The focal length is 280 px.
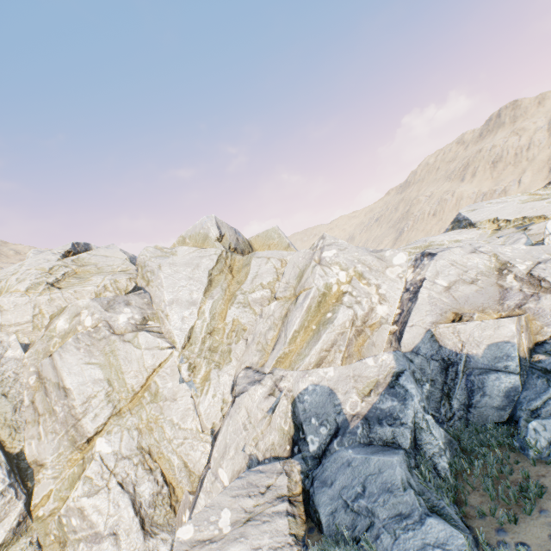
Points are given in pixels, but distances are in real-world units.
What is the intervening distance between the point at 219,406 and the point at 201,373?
2.09 meters

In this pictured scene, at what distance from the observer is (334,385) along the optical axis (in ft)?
31.1

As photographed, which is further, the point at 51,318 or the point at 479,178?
the point at 479,178

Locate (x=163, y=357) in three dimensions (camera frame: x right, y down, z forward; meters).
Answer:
(-6.05, 4.43, 14.83)

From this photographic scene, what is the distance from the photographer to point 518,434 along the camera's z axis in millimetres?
6785

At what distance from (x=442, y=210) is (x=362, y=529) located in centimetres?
8322

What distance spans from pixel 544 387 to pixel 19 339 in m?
25.4

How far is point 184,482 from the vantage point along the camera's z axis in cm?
1256

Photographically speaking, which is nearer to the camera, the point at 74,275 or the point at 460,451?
the point at 460,451

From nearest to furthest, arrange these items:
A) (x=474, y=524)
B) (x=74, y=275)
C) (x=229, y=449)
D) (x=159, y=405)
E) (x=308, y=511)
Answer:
(x=474, y=524)
(x=308, y=511)
(x=229, y=449)
(x=159, y=405)
(x=74, y=275)

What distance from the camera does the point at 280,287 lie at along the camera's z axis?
15.5m

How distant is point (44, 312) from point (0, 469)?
27.8 feet

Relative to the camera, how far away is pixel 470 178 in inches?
3071

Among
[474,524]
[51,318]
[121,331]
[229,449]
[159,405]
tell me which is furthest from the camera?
[51,318]

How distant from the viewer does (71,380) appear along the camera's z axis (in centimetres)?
1455

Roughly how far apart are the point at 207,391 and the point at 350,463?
861cm

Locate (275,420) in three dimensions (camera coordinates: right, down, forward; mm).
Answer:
(-16, 5331, 10125)

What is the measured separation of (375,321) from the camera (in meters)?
11.5

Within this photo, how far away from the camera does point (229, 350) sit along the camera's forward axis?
49.1 feet

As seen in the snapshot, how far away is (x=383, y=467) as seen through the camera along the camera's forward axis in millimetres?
6461

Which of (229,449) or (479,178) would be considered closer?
(229,449)

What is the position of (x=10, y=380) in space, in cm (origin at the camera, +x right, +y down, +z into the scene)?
(-1542, 614, 1605)

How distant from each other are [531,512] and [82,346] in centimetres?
1880
